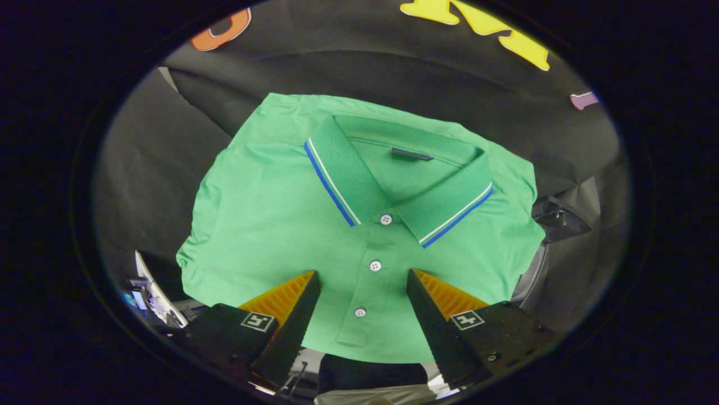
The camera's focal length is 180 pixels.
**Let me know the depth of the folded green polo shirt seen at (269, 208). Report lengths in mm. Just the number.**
138

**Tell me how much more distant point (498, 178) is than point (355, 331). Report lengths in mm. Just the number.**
42

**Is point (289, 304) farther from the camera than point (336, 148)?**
no

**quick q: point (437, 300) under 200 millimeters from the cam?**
yes

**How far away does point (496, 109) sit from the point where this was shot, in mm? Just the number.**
412

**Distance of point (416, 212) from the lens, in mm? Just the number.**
136

